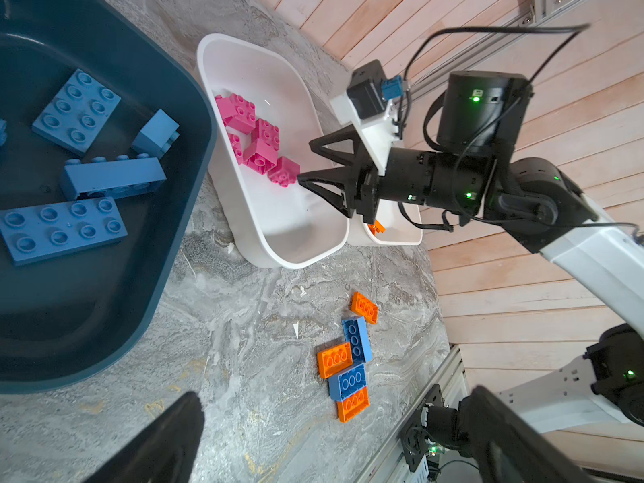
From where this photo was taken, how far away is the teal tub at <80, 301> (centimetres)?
21.2
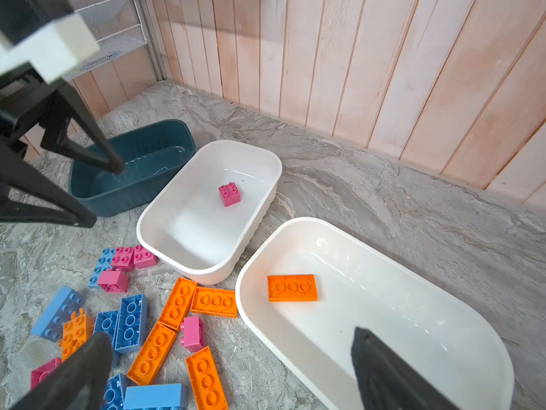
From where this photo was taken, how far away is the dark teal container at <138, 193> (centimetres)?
41.5
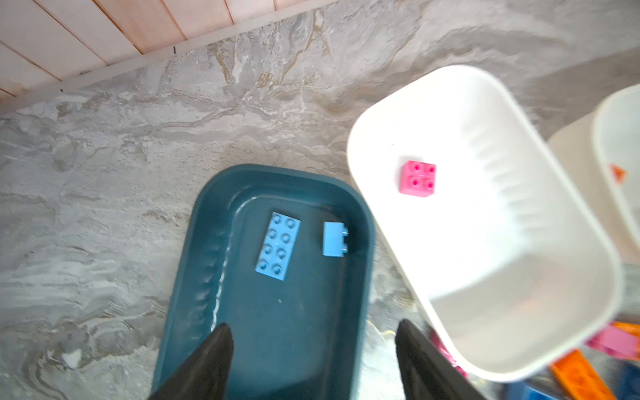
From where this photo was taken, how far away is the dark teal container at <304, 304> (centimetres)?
24.5
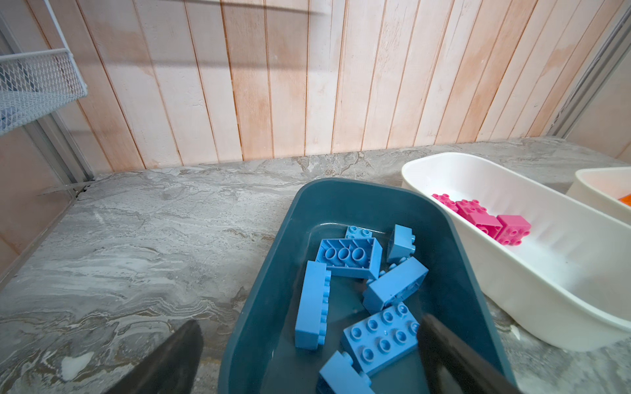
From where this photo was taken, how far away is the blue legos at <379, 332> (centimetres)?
18.3
